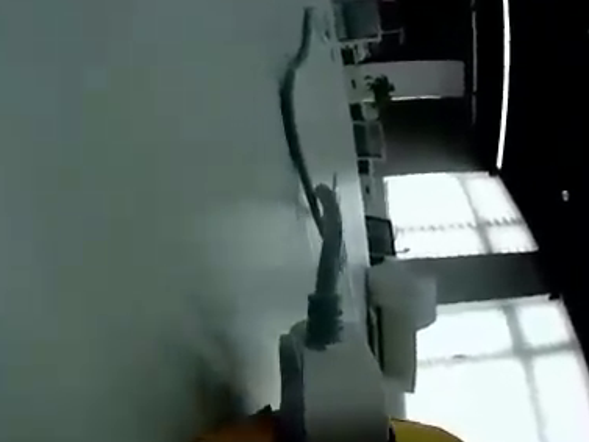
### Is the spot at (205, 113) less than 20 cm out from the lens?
Yes

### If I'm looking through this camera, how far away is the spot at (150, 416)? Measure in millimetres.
60 mm

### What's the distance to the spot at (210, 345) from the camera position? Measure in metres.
0.092 m

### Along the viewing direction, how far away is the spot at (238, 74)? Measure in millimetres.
136 mm

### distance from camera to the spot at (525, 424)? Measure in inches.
68.6 in

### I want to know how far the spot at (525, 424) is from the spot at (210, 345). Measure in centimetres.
290.9 cm

